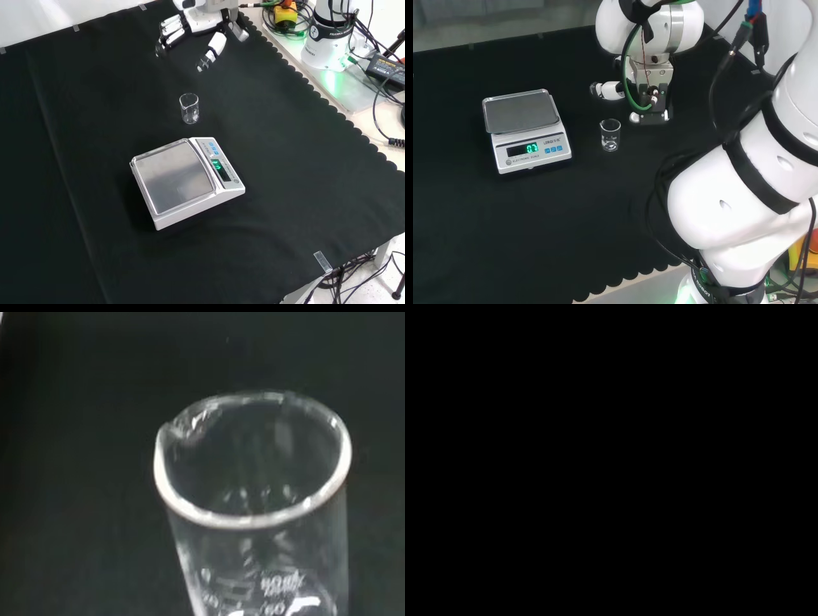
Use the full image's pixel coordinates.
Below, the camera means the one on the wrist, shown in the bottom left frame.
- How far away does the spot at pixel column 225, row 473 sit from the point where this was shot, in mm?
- It's about 251 mm away.
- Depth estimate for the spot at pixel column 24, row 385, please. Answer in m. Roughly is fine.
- Approximately 0.38 m.
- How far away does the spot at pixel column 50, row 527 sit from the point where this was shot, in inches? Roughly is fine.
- I'd say 12 in.
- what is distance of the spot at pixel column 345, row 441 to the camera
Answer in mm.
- Approximately 211 mm.
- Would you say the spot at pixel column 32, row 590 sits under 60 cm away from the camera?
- yes
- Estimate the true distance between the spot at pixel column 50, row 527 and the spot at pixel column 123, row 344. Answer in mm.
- About 119 mm apart.
